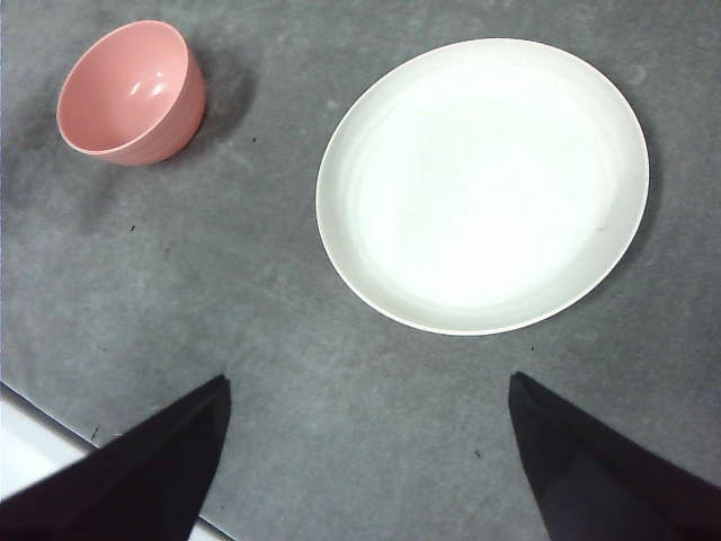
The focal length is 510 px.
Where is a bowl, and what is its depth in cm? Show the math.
Pixel: (133, 92)
Edge pixels: (60, 92), (205, 92)
Size in pixels = 205 - 60 = 145 px
True size ≈ 11.8 cm
Distance from the camera = focal length × true size / size in pixels = 510 × 11.8 / 145 = 41.5 cm
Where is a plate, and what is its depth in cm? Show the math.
Pixel: (482, 184)
Edge pixels: (317, 187), (648, 187)
Size in pixels = 648 - 317 = 331 px
True size ≈ 20.3 cm
Distance from the camera = focal length × true size / size in pixels = 510 × 20.3 / 331 = 31.3 cm
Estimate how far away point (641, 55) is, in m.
0.337
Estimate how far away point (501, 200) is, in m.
0.329
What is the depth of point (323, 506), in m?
0.301
